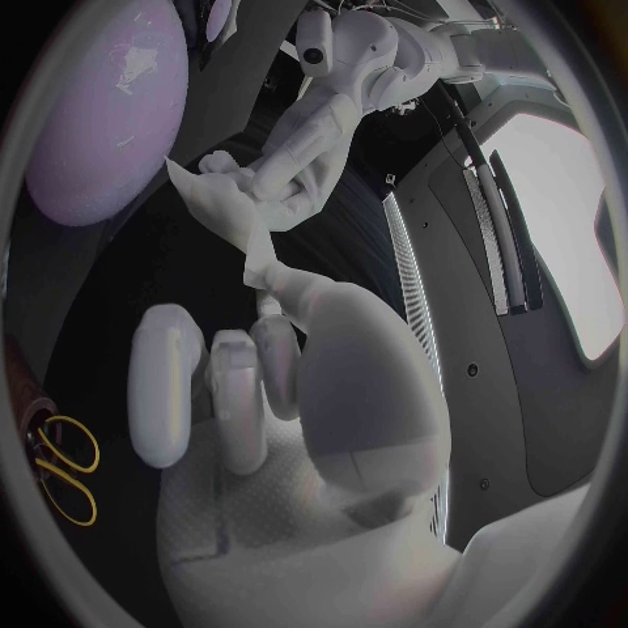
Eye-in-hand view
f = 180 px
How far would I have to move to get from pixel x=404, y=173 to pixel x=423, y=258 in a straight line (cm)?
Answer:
147 cm
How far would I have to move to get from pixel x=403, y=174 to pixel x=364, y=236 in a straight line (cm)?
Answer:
163 cm
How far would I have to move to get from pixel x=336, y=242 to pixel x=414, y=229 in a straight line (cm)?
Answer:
126 cm
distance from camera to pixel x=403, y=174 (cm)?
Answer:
221 cm
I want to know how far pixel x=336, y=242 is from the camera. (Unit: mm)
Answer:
1241 mm
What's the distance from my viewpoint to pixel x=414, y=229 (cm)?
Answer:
181 cm
